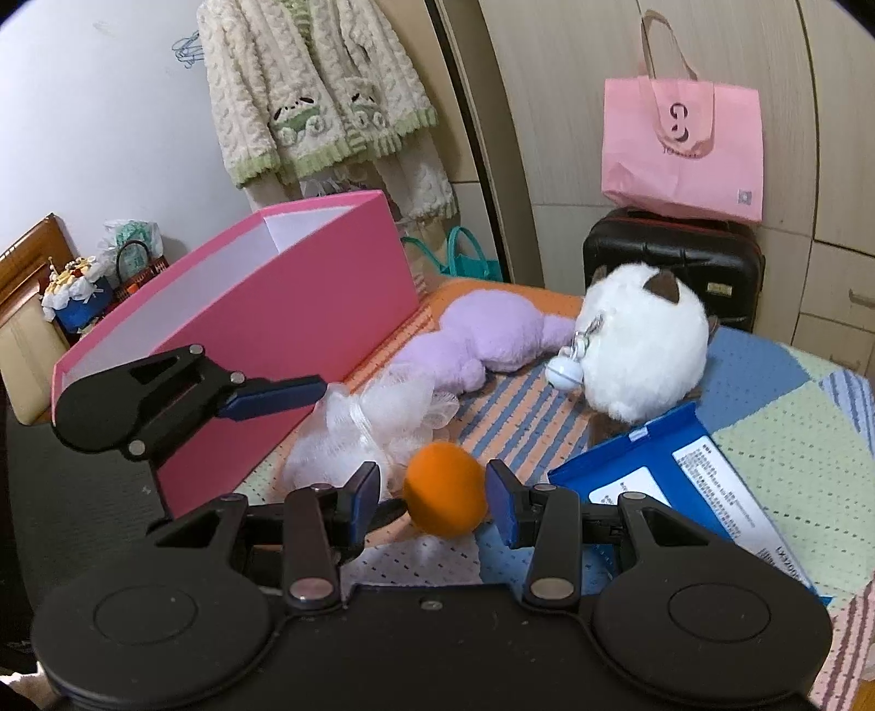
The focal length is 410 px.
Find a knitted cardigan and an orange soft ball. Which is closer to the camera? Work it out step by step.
Knitted cardigan: at (317, 92), depth ~ 75.6 cm
Orange soft ball: at (446, 495), depth ~ 16.5 cm
Depths: 16.5 < 75.6
Answer: orange soft ball
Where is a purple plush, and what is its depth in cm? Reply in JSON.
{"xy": [482, 341], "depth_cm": 24.8}
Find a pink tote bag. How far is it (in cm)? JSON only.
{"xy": [683, 147], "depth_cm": 52.6}
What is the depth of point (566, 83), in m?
0.658
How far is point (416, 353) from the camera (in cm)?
25.5
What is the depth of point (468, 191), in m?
1.136
